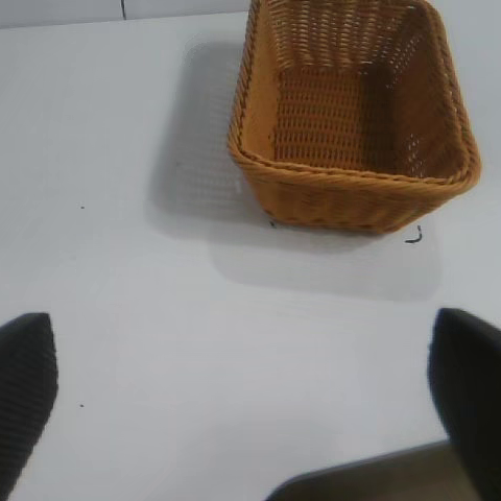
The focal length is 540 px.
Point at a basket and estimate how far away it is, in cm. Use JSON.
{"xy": [351, 138], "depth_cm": 56.9}
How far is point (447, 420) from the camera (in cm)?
11.7
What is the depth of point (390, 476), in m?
0.363
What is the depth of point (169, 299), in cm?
45.0
